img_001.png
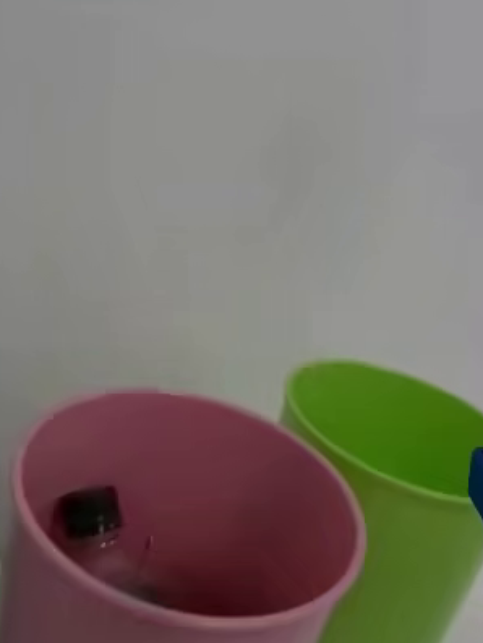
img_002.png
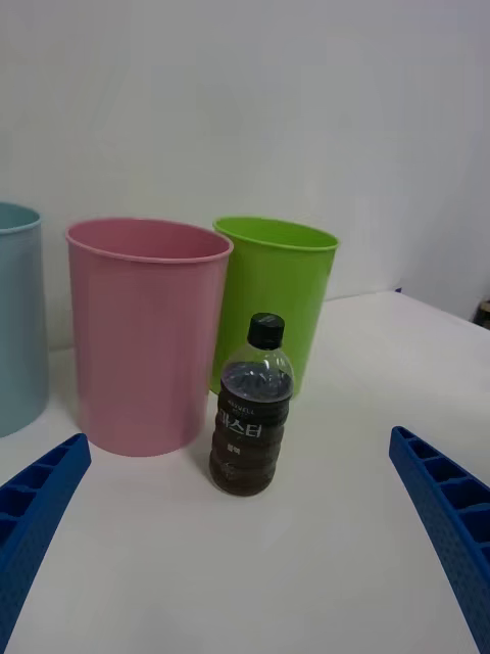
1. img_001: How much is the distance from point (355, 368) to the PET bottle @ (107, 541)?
About 223 millimetres.
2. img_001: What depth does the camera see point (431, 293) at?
Around 719 millimetres.
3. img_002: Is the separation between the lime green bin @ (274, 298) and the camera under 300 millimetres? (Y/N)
N
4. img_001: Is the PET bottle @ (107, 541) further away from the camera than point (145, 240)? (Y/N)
N
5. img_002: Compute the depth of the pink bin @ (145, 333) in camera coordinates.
The depth is 364 millimetres.
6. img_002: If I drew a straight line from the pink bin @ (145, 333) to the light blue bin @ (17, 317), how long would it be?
I'd say 135 millimetres.
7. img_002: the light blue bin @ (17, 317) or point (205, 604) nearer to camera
The nearer one is point (205, 604).
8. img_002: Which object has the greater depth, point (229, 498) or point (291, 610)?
Point (229, 498) is more distant.
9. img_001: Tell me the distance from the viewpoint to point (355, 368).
About 488 millimetres from the camera.
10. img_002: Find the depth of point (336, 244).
Point (336, 244) sits about 511 millimetres away.
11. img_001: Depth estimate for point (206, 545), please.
That's 391 millimetres.
